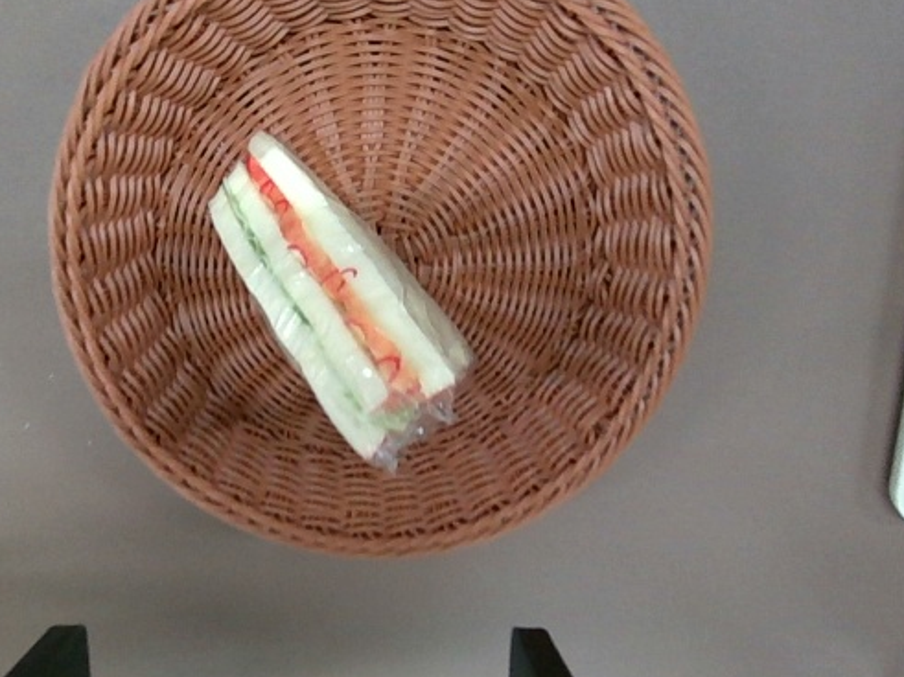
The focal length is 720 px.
Quick one: lateral offset from the jaws to the basket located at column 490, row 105? A rough figure will do. Use a full sentence.
Answer:
The lateral move that lines the hand up with the basket is 7 cm to the right.
In the eye-in-hand camera, how far vertically is the basket from the gripper's approach line? A rough figure will do. Use a full sentence.
Answer:
On the wrist cam picture, the basket is away from where the fingers aim, vertically, by 16 cm up.
i need the depth for the basket
A rough figure will do. Tell me briefly.
Answer:
The camera depth at the basket is 33 cm.
